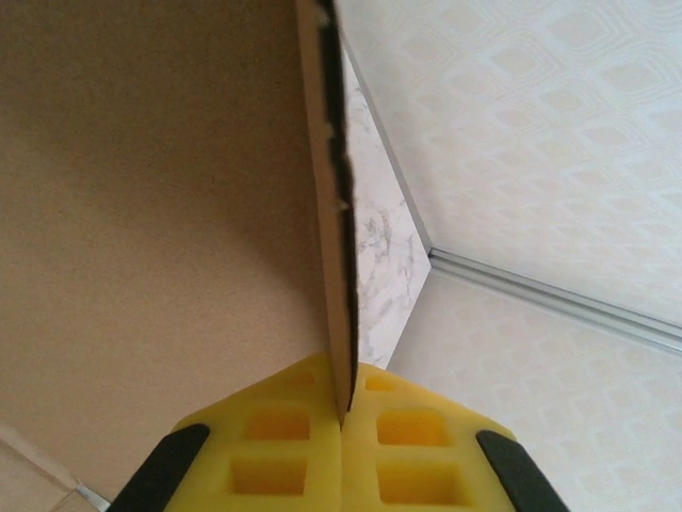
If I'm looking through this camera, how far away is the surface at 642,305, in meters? 0.591
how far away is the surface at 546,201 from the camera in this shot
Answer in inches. 17.4
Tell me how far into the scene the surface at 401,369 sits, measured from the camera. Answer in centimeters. 74.1
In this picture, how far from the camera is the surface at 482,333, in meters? 0.721
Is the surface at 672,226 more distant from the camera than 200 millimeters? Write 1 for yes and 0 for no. 1
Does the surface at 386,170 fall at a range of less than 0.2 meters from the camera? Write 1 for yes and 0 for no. 0
